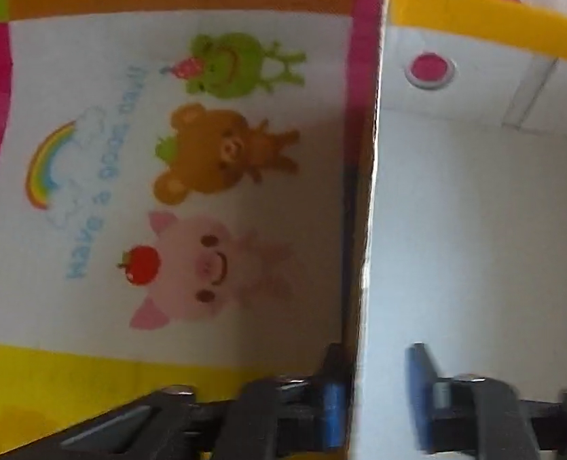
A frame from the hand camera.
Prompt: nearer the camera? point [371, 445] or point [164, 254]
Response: point [371, 445]

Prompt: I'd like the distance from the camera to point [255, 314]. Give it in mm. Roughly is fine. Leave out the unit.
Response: 215

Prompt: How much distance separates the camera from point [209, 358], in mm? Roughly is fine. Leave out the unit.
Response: 206

